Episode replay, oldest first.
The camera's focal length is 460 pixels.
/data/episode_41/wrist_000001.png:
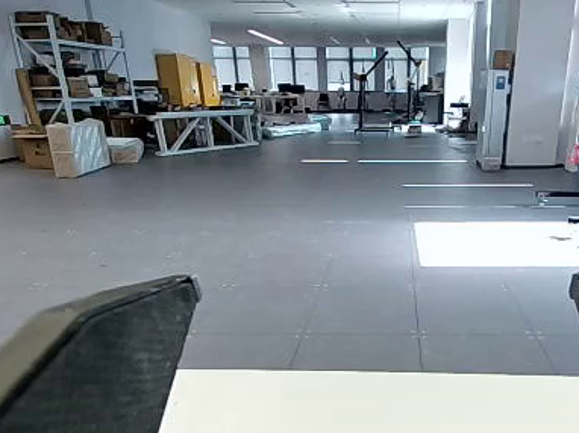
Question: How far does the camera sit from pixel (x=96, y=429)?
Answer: The camera is separated from pixel (x=96, y=429) by 7.0 cm.

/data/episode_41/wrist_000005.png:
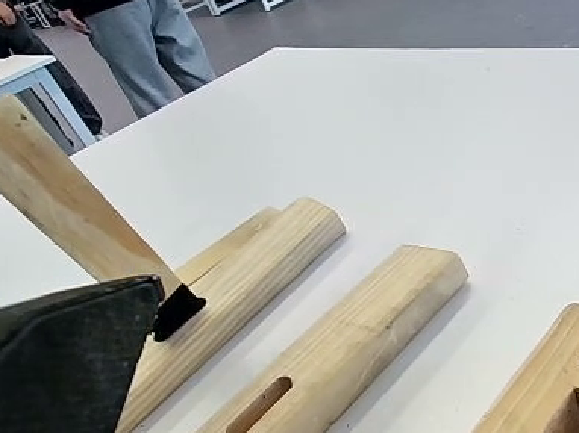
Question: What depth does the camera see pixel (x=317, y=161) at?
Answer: The scene depth at pixel (x=317, y=161) is 41.1 cm.

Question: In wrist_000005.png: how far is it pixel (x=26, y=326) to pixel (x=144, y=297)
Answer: The distance separating pixel (x=26, y=326) and pixel (x=144, y=297) is roughly 2.9 cm.

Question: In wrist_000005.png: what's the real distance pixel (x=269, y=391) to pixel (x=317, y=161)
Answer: Between pixel (x=269, y=391) and pixel (x=317, y=161), the distance is 25.0 cm.

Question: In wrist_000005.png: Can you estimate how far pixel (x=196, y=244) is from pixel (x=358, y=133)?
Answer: The vector from pixel (x=358, y=133) to pixel (x=196, y=244) has a length of 17.2 cm.

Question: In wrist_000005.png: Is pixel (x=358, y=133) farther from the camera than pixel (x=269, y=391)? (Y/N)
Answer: Y

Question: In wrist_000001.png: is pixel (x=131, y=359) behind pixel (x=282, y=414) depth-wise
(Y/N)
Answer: N

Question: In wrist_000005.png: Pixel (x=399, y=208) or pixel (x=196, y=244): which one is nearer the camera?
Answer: Of pixel (x=399, y=208) and pixel (x=196, y=244), the lower depth value goes to pixel (x=399, y=208).

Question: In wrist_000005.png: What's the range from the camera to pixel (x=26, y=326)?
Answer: The camera sees pixel (x=26, y=326) at a depth of 6.8 cm.

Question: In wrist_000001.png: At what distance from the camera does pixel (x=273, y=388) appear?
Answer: From the look of it, pixel (x=273, y=388) is 40.0 cm from the camera.

